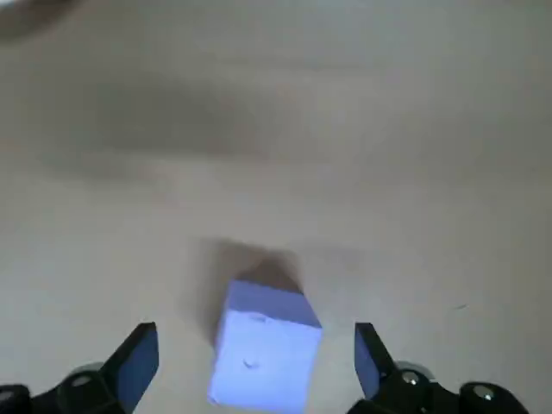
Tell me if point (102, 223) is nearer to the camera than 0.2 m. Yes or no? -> No
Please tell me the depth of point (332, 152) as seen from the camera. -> Approximately 0.252 m
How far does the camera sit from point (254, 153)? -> Approximately 0.246 m
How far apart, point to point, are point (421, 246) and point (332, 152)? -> Approximately 0.104 m
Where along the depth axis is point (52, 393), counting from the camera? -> Approximately 0.093 m
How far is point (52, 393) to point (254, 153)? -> Approximately 0.184 m
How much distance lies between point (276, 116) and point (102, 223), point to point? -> Approximately 0.148 m
